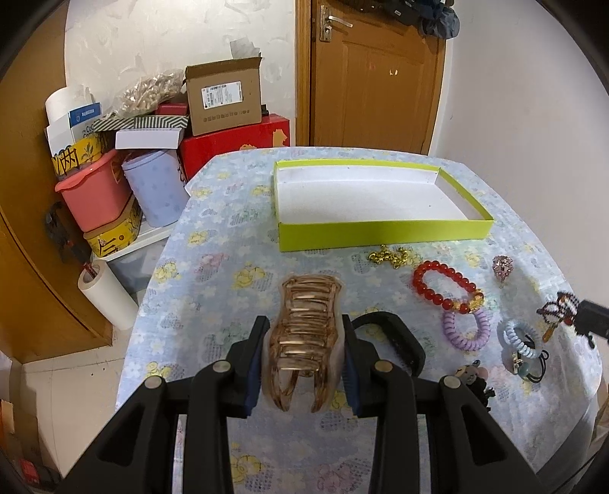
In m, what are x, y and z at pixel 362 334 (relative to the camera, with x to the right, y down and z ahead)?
(0.046, 0.055, 0.167)

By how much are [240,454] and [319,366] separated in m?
0.090

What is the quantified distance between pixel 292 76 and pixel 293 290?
0.986m

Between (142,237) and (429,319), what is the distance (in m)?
0.816

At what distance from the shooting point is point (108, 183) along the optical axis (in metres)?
0.504

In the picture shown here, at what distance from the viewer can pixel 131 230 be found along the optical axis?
0.617 metres

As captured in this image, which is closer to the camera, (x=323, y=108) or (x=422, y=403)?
(x=422, y=403)

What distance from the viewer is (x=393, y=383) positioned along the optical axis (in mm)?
67

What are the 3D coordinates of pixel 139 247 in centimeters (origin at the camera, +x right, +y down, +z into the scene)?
(-55.3, -4.5, 66.2)

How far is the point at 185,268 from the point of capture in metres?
0.211

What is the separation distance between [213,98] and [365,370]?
809 mm

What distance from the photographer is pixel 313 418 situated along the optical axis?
12.4 centimetres

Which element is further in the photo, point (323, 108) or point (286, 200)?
point (323, 108)

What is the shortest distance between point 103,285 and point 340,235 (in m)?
0.738

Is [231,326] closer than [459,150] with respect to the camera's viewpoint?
Yes

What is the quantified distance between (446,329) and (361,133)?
3.641ft

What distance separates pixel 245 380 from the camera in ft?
0.244

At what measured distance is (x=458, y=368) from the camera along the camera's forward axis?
139 millimetres

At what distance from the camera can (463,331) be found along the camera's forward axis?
0.530ft

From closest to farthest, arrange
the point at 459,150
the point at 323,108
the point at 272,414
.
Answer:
the point at 272,414 → the point at 323,108 → the point at 459,150

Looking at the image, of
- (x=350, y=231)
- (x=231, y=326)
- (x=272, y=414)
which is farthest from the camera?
(x=350, y=231)

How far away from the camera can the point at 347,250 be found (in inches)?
9.03

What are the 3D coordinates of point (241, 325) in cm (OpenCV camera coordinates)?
(-4.6, 5.0, 17.2)
